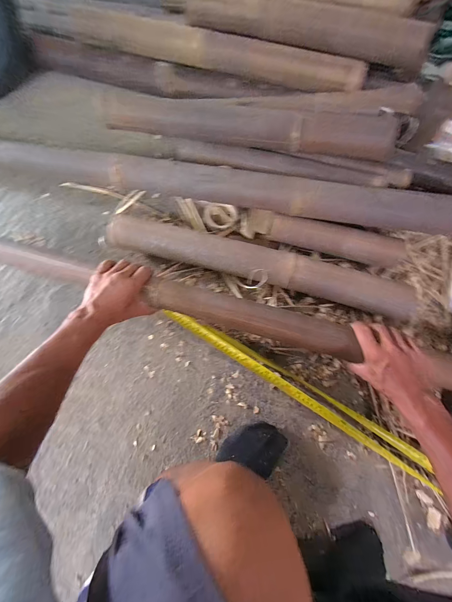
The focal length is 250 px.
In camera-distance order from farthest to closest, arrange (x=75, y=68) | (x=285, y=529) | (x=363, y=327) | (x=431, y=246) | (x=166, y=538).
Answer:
(x=75, y=68) → (x=431, y=246) → (x=363, y=327) → (x=285, y=529) → (x=166, y=538)

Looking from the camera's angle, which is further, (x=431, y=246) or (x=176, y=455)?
(x=431, y=246)

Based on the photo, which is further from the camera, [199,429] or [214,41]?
[214,41]

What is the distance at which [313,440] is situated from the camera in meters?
0.521

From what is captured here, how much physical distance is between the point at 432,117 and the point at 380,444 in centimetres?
69.4

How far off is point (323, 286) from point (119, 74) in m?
0.876

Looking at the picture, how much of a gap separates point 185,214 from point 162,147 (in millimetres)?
251

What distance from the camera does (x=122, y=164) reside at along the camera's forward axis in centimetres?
55.9

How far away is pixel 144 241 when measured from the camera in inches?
22.44

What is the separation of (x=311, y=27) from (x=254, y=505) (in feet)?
2.833

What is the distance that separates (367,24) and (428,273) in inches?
21.52

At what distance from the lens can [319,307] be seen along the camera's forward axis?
1.809 ft

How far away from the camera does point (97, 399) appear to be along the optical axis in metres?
0.562

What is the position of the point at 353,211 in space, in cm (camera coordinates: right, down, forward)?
(26.4, -18.5, 51.5)

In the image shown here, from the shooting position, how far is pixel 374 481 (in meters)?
0.497

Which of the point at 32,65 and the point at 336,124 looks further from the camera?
the point at 32,65

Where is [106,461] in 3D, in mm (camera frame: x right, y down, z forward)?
(-255, 341, 531)

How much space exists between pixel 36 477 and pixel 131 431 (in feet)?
0.683

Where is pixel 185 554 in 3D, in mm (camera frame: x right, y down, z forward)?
(-21, 133, 131)

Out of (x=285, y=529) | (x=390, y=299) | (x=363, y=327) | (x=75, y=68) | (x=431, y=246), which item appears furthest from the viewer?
(x=75, y=68)

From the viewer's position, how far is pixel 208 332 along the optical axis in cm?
56.1

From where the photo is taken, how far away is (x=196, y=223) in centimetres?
63.6

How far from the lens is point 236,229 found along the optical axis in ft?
1.989
